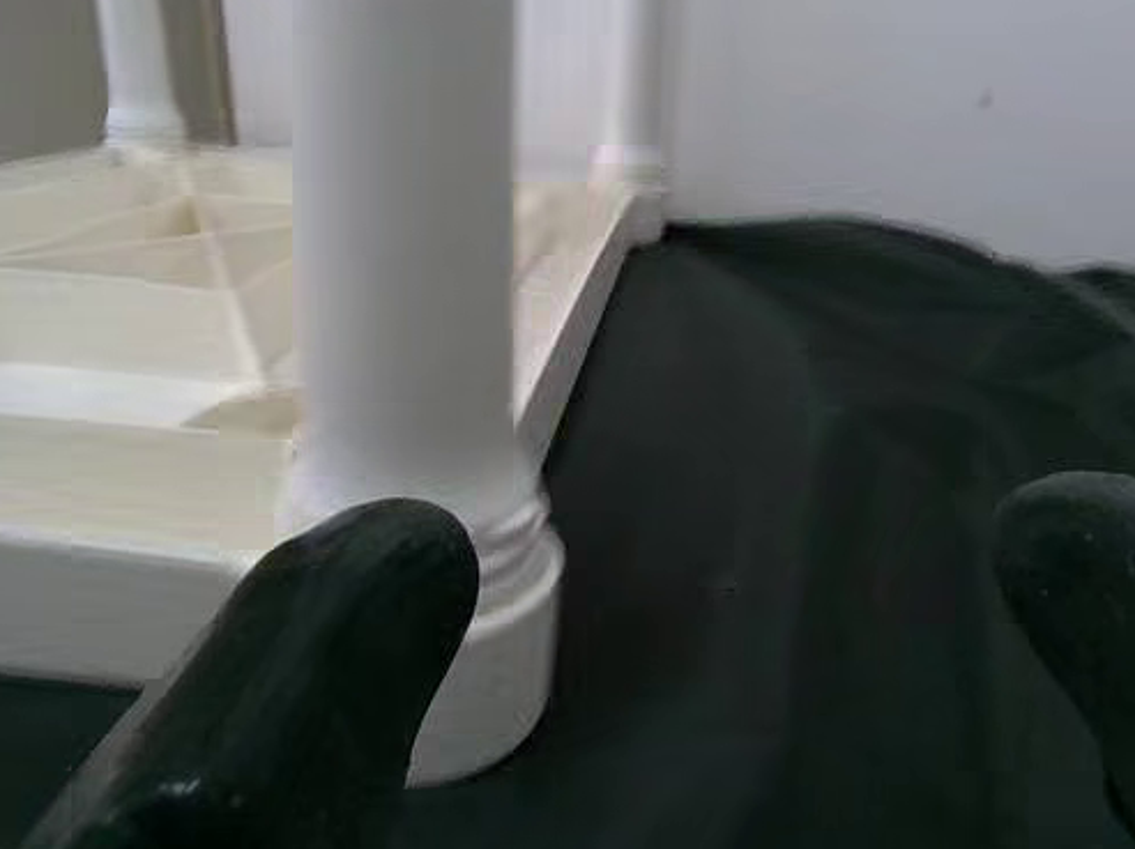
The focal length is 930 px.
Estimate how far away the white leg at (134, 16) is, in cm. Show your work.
Physical size: about 3.9 cm
Edge pixels: (99, 20), (161, 14)
Size in pixels = sqrt((161 - 99)^2 + (20 - 14)^2) = 62 px
Depth = focal length * physical size / size in pixels = 930 * 3.9 / 62 = 58.5 cm
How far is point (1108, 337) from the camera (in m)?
0.458
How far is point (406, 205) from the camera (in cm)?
14.3
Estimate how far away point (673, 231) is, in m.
0.649
